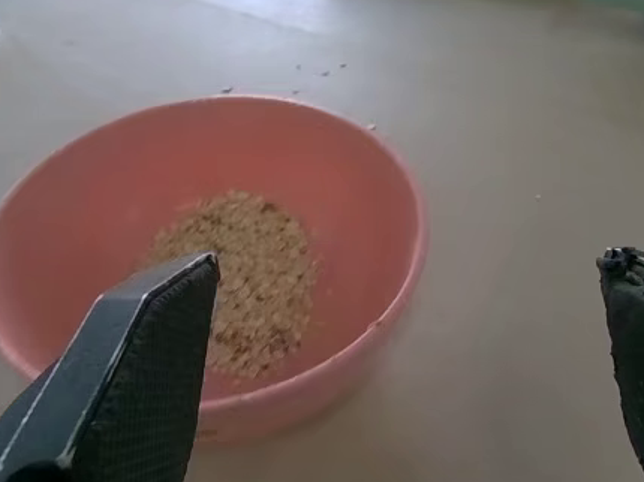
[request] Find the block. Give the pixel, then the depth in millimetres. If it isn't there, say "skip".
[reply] skip
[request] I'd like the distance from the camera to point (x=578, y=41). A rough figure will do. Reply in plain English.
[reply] Depth: 372 mm.
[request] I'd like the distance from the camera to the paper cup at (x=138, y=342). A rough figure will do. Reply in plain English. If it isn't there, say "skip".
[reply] skip
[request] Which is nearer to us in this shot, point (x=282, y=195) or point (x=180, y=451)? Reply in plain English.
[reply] It looks like point (x=180, y=451) is nearer.
